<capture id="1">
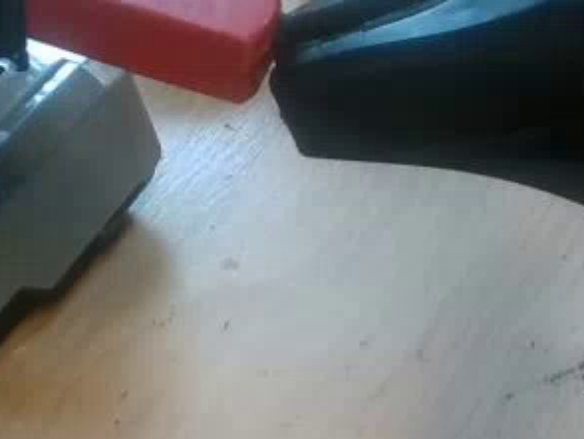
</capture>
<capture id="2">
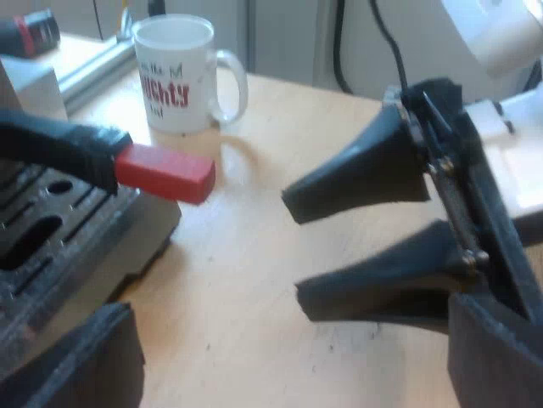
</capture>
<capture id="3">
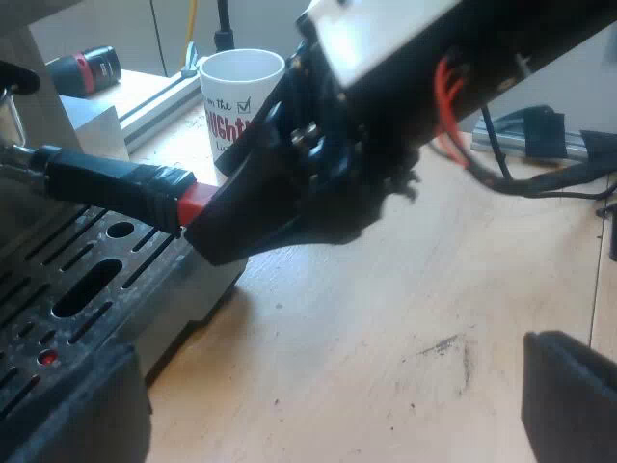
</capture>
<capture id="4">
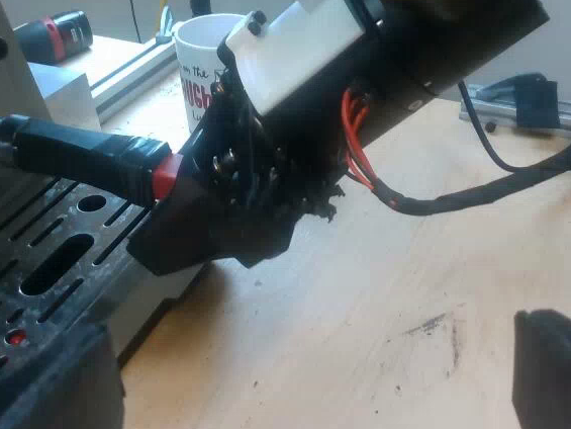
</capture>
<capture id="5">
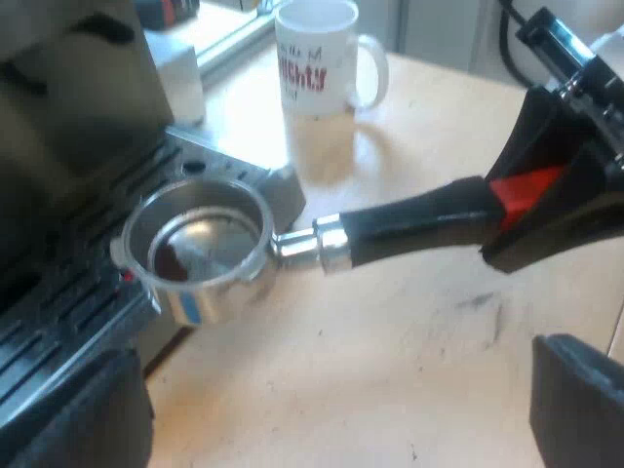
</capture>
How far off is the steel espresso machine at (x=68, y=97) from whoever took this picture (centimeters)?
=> 40.8
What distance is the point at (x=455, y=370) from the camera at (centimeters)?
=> 39.5
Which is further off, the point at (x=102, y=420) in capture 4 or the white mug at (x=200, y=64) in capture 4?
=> white mug at (x=200, y=64) in capture 4
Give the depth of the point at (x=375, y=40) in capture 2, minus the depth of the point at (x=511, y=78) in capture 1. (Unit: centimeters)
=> 105.9
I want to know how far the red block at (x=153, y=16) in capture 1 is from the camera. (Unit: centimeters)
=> 23.3
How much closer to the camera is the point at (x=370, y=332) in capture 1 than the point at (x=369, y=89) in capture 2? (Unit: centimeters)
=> 96.8
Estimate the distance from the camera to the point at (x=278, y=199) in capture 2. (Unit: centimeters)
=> 48.2
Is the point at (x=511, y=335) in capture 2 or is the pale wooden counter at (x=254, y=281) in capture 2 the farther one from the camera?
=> pale wooden counter at (x=254, y=281) in capture 2
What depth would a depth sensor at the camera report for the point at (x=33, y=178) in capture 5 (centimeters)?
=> 40.6
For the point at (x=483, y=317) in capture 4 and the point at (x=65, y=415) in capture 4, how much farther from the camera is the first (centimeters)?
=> 30.8
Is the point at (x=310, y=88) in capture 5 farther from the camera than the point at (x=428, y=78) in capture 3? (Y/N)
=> Y.
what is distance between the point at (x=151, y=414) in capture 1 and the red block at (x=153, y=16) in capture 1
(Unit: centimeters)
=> 15.1
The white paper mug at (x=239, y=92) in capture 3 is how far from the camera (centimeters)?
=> 52.3
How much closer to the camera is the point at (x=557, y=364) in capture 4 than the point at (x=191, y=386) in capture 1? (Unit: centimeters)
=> 25.9
